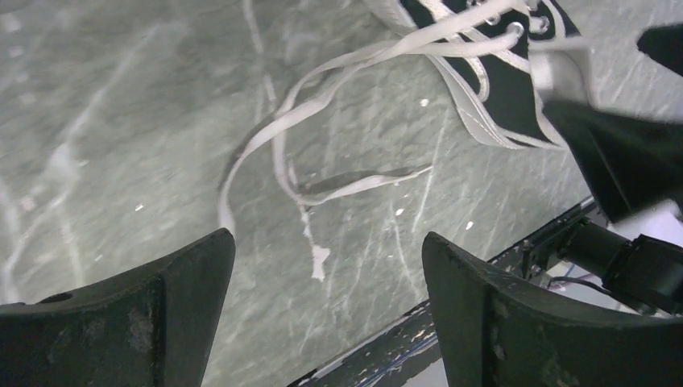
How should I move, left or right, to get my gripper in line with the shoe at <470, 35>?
Right!
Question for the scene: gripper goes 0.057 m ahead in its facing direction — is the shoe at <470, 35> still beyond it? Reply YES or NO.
YES
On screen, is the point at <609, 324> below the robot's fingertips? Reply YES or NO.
YES
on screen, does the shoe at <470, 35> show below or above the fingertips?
Above
